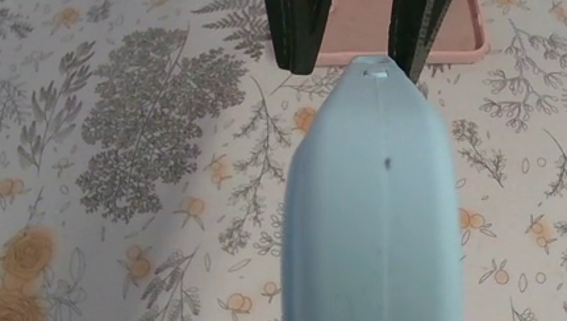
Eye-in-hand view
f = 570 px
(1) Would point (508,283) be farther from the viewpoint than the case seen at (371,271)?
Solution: Yes.
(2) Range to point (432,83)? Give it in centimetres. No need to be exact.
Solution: 39
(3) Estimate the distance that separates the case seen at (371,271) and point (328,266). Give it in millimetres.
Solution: 5
